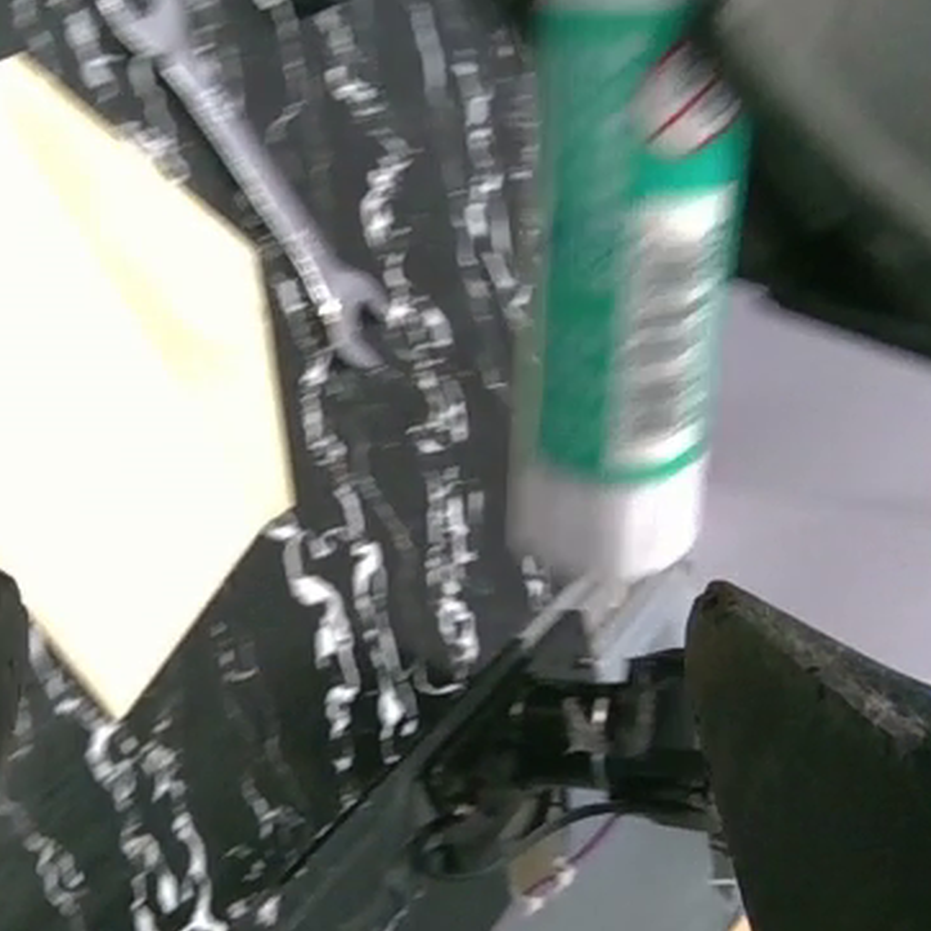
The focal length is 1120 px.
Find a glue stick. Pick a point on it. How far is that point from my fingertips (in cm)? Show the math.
Where the fingertips would meet: at (350, 585), depth ≈ 14.9 cm
Glue stick: at (641, 122), depth ≈ 11.1 cm
Ahead = object depth - fingertip depth = 11.1 - 14.9 = -3.8 cm
Right of the fingertips ≈ 3.0 cm
Down from the fingertips ≈ -5.1 cm
Total distance = sqrt(ahead^2 + right^2 + down^2) = sqrt((-3.8)^2 + 3.0^2 + (-5.1)^2) = 7.0 cm
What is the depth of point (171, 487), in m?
0.459
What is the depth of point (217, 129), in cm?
49.6
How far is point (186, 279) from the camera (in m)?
0.478
